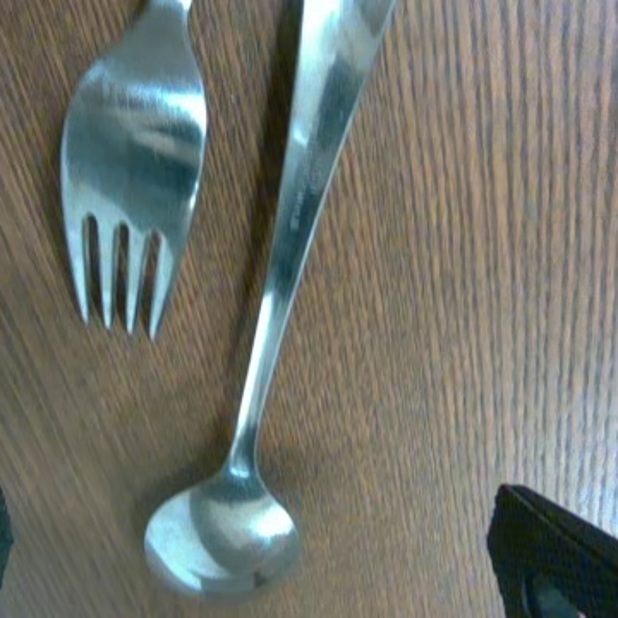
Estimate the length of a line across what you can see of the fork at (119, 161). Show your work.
True size ≈ 2.7 cm
Edge pixels: (61, 153), (202, 173)
Size in pixels = √((202 - 61)² + (173 - 153)²) = 142 px
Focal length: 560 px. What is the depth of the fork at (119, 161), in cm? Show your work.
Depth = focal length × true size / size in pixels = 560 × 2.7 / 142 = 10.6 cm
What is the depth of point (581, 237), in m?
0.119
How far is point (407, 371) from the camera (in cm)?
13.6
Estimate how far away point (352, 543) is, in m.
0.160
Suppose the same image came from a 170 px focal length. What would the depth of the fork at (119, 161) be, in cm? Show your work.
Depth = focal length × true size / size in pixels = 170 × 2.7 / 142 = 3.2 cm
